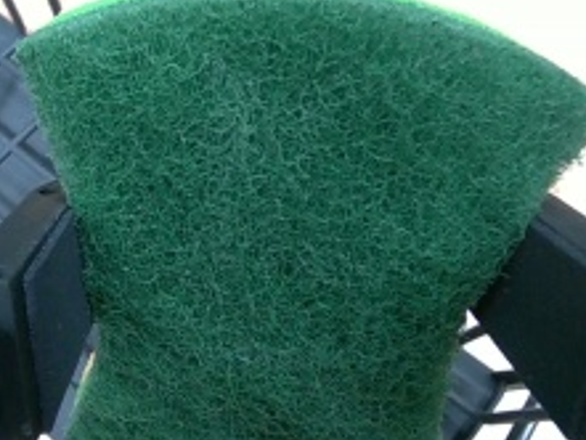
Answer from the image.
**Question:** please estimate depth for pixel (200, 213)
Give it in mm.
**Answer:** 77

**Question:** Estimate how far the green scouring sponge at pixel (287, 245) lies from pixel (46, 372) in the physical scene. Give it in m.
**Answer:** 0.035

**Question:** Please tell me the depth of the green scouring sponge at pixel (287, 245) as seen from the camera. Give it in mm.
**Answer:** 78

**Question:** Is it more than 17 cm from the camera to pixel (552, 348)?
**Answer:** no

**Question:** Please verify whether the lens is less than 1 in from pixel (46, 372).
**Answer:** no

